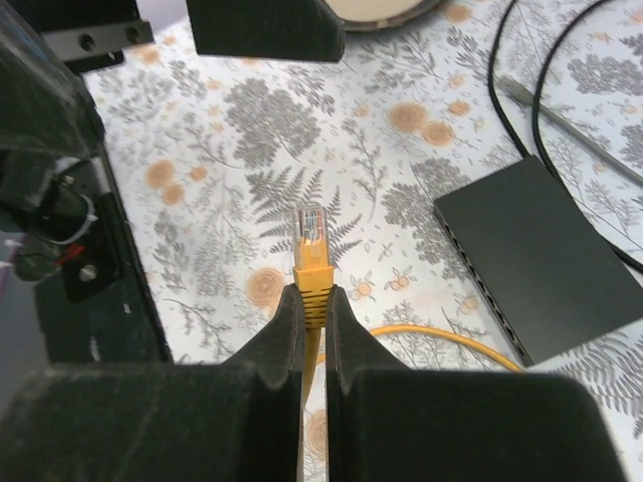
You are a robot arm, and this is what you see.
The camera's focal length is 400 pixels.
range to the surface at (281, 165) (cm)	44.5
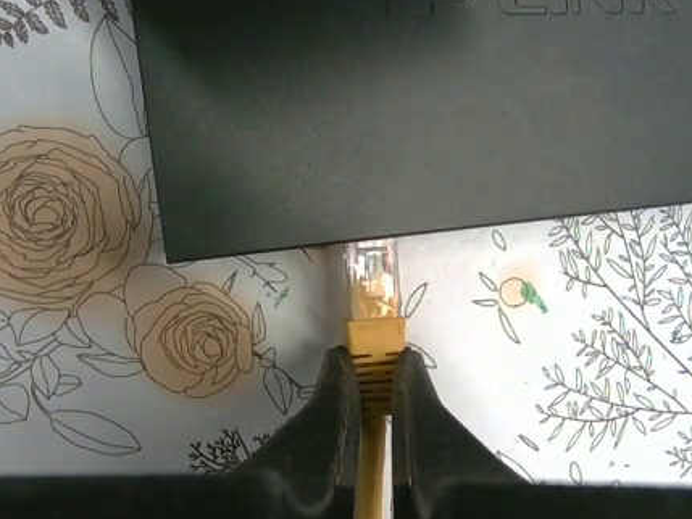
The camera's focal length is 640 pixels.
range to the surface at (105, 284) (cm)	14.3
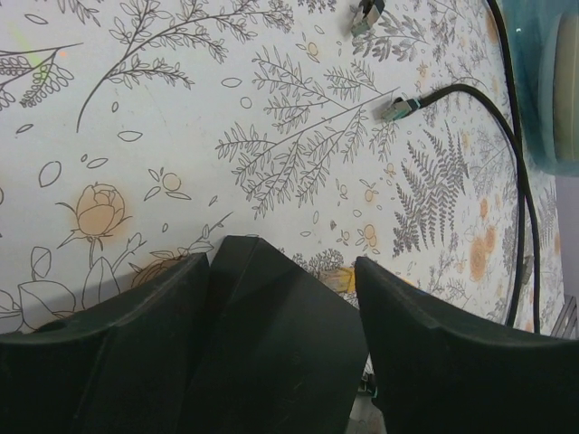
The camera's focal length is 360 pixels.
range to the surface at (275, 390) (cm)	14.6
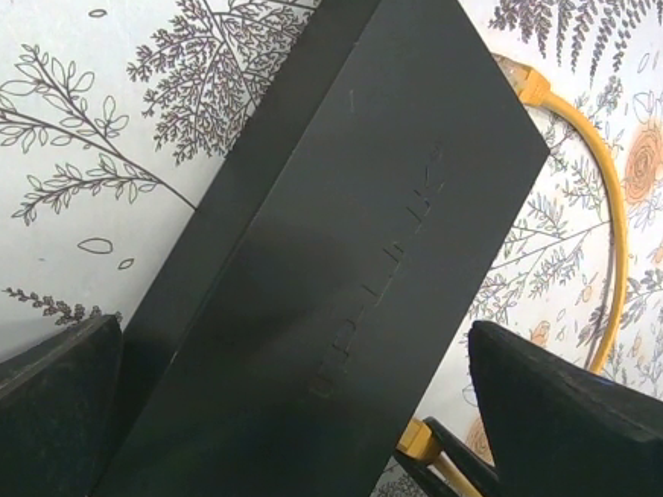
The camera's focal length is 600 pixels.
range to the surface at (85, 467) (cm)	12.4
